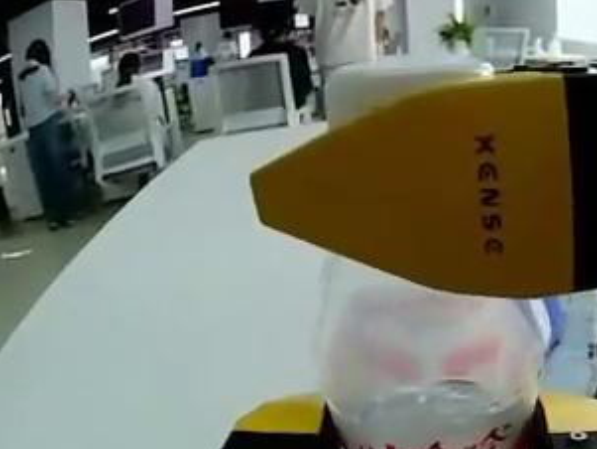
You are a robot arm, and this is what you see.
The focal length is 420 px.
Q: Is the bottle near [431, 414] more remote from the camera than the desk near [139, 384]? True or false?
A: false
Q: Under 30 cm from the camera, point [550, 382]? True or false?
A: true
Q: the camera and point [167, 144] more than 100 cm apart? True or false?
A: true
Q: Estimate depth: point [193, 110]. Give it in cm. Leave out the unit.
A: 501.0
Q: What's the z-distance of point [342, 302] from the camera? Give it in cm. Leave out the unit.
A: 9.4
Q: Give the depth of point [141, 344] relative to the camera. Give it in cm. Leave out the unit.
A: 30.7
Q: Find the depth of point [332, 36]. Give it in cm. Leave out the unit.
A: 243.4
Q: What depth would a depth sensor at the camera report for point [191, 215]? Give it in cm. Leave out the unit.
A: 54.5
